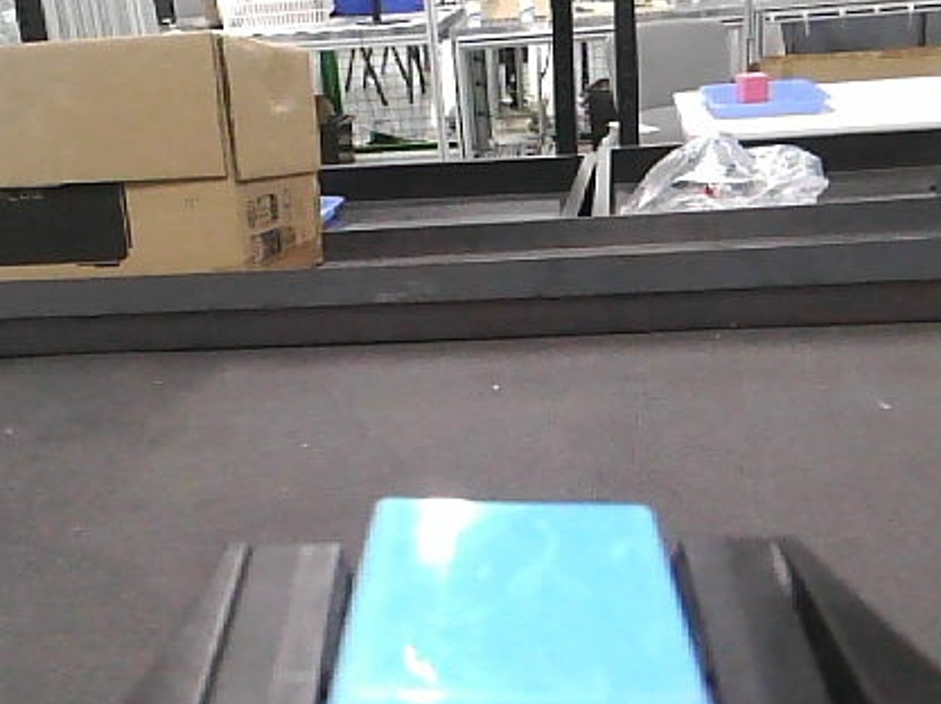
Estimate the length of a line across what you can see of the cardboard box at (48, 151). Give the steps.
True span ~ 21.2 cm
Opposite edges: (44, 44), (54, 276)
Span in pixels = sqrt((54 - 44)**2 + (276 - 44)**2) = 232 px
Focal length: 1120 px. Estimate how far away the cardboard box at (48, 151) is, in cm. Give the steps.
Depth = focal length * true span / span in pixels = 1120 * 21.2 / 232 = 102.3 cm
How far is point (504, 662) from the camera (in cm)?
8.6
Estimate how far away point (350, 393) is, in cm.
92.3
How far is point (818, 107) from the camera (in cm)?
209.7
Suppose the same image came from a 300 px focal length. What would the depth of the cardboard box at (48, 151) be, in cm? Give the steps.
Depth = focal length * true span / span in pixels = 300 * 21.2 / 232 = 27.4 cm
